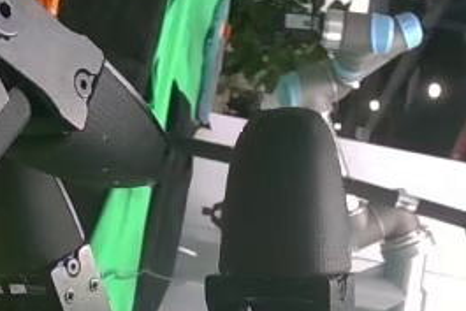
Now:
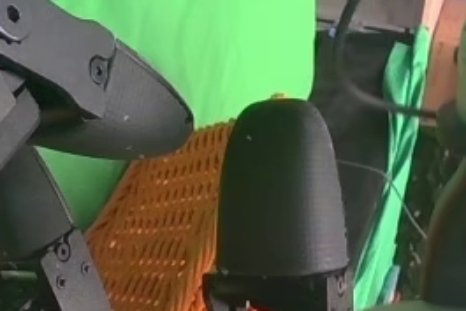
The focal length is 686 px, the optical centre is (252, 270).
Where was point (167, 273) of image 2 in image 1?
out of view
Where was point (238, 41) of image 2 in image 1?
out of view
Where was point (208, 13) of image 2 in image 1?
out of view
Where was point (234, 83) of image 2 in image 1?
out of view
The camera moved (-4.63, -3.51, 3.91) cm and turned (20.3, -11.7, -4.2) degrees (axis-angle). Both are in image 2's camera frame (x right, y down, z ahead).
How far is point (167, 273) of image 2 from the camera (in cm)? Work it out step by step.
Match in image 1: out of view, so can't triangulate
Depth ≈ 32.2 cm
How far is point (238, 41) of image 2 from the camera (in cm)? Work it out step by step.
Match in image 1: out of view, so can't triangulate
Depth ≈ 59.6 cm
